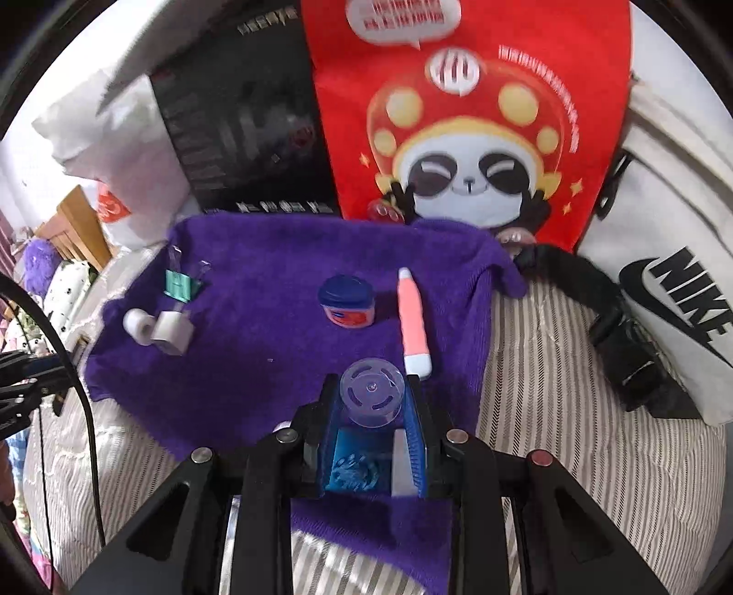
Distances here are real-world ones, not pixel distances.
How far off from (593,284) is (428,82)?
0.658 feet

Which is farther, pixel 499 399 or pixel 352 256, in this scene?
pixel 352 256

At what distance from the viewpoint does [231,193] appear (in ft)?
0.923

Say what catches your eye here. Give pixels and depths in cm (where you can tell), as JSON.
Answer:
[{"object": "jar", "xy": [348, 305], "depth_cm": 17.7}, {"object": "blue bottle", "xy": [362, 462], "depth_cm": 11.5}, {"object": "clear round cap", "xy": [372, 395]}]

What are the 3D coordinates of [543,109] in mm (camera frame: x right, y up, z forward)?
(114, 135, 125)

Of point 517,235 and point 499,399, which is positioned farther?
point 517,235

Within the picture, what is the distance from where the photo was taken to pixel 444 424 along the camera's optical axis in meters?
0.085

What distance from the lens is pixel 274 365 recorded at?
18.7 cm

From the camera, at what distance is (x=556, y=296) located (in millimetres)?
205

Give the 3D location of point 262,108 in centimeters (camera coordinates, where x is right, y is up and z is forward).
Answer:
(-9.9, 18.2, 19.0)

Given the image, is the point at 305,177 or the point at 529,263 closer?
the point at 529,263

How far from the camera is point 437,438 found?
0.077 metres

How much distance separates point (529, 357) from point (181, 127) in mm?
404

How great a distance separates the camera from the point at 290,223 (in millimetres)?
236

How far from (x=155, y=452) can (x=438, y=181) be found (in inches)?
12.24

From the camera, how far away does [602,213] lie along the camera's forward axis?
166 mm

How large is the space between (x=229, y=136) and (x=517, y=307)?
31.4 cm

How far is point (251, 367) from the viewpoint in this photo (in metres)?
0.188
